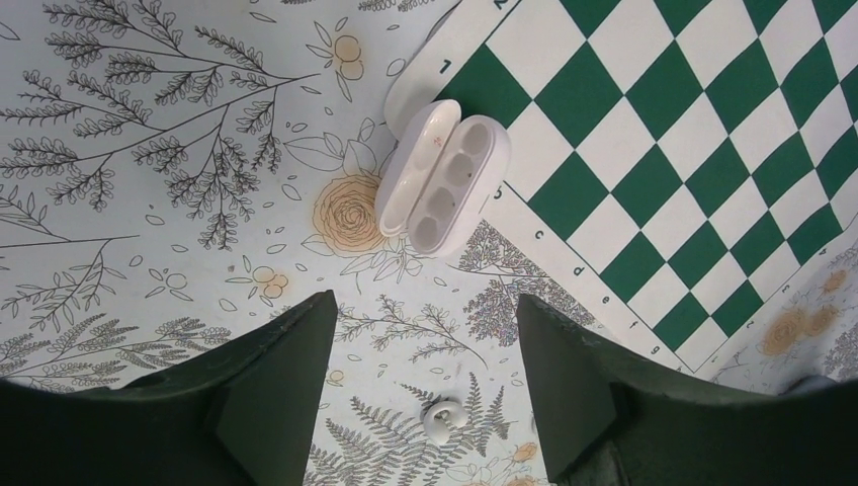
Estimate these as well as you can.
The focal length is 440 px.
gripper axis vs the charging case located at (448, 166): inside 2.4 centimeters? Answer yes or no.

Yes

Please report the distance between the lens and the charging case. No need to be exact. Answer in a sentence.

The charging case appears at a camera distance of 19 centimeters.

